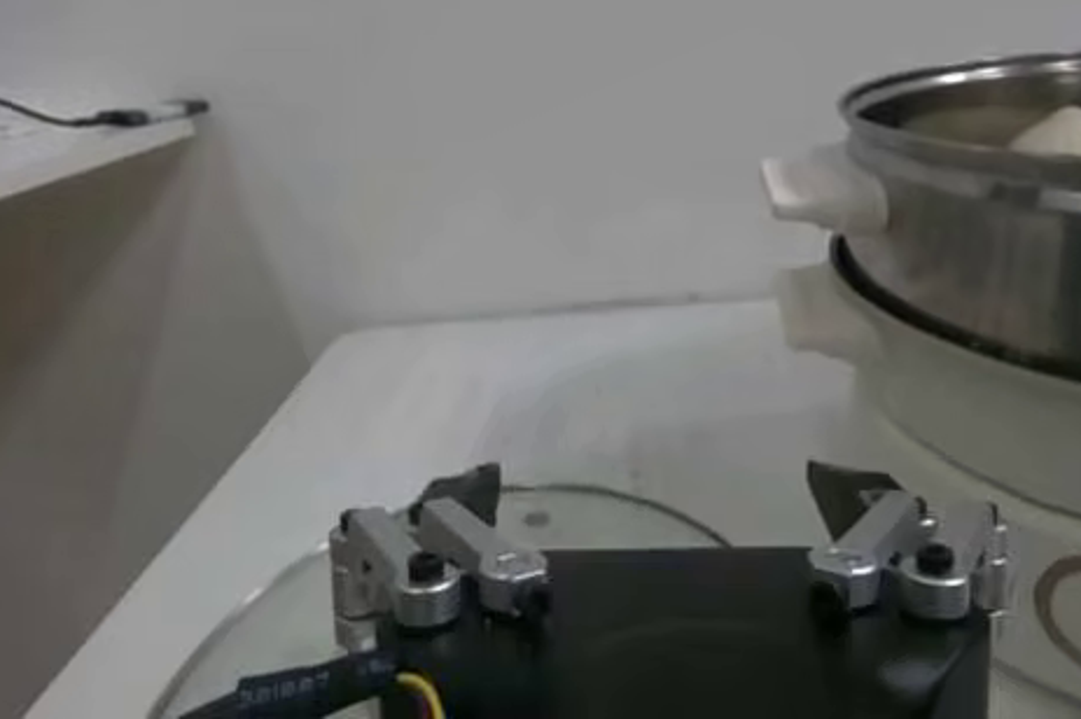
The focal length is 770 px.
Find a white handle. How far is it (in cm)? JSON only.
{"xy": [825, 192], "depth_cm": 31.2}
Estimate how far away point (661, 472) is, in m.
0.47
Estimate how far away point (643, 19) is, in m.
0.62
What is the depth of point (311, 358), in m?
0.74
